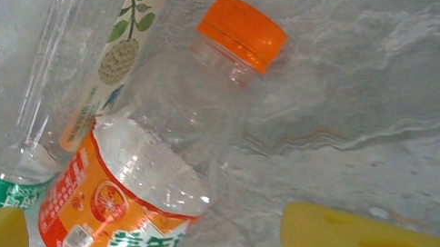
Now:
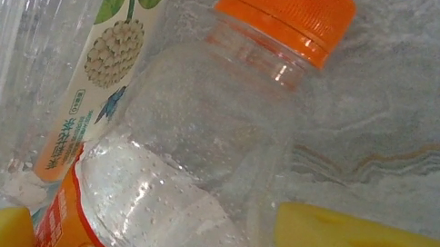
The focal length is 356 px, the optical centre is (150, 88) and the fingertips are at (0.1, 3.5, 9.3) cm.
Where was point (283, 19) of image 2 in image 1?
[239, 41]
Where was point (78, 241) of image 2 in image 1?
[99, 178]
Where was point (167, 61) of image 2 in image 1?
[163, 61]
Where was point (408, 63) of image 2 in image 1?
[309, 73]
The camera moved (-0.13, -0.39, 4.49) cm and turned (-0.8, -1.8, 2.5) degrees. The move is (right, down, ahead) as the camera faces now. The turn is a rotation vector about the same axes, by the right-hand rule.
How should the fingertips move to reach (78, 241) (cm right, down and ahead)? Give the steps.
Match in image 1: (99, 178)
Lens distortion: small
With the camera's turn undone = (99, 178) rotated by (0.8, 1.8, -2.5) degrees = (114, 174)
Disparity in y = 174 − 241 = -67 px
Pixels from centre = 174 − 88 = 86 px
Depth = (focal length × move down − pixels from centre × move ahead) / disparity = (356 × (-0.39) − 86 × 4.49) / (-67) = (-138.84 − 386.14) / (-67) = -524.98 / (-67) = 7.8 cm
Right of the camera = (x − centre x) × depth / focal length = (78 − 150) × 7.8 / 356 = -1.6 cm
Down from the camera = (y − centre y) × depth / focal length = (241 − 88) × 7.8 / 356 = 3.4 cm
From the fingertips = (right, down, depth) − fingertips = (-1.6, 3.4, 7.8) − (0.1, 3.5, 9.3) = (-1.7, -0.1, -1.5) cm
Between the fingers? yes
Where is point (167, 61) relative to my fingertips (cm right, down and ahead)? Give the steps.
Match in image 1: (163, 61)
Lens distortion: small
With the camera's turn undone = (163, 61) rotated by (0.8, 1.8, -2.5) degrees = (173, 55)
Disparity in x = 173 − 167 = 6 px, too small to triangulate
Depth ≈ 12.7 cm
Right of the camera = (x − centre x) × depth / focal length = (167 − 150) × 12.7 / 356 = 0.6 cm
Down from the camera = (y − centre y) × depth / focal length = (61 − 88) × 12.7 / 356 = -1.0 cm
From the fingertips = (right, down, depth) − fingertips = (0.6, -1.0, 12.7) − (0.1, 3.5, 9.3) = (0.5, -4.5, 3.4) cm
Between the fingers? no
